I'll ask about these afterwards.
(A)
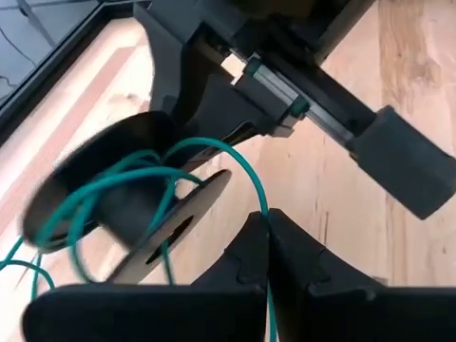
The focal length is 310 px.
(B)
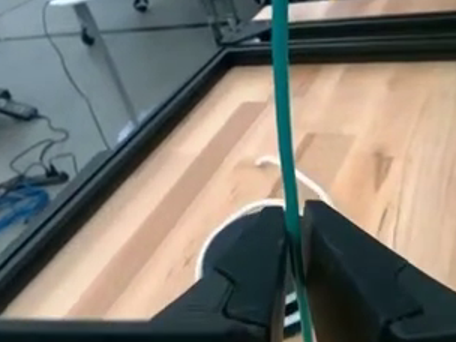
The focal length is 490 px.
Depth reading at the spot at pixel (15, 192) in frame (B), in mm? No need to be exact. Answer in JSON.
{"answer_mm": 1960}
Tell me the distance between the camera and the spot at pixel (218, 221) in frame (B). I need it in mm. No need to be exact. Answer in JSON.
{"answer_mm": 353}
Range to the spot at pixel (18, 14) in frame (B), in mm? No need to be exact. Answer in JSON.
{"answer_mm": 4049}
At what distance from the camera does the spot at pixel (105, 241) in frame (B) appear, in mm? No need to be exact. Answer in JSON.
{"answer_mm": 373}
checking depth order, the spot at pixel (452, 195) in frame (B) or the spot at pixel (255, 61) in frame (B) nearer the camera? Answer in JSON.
{"answer": "spot at pixel (452, 195) in frame (B)"}
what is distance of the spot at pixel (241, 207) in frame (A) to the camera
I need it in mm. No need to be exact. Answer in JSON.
{"answer_mm": 211}
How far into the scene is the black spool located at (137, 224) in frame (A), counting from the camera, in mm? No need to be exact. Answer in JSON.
{"answer_mm": 107}
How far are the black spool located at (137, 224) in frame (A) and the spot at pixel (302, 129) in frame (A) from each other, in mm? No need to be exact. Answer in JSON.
{"answer_mm": 169}
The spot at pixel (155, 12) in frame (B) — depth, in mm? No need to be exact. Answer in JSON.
{"answer_mm": 3434}
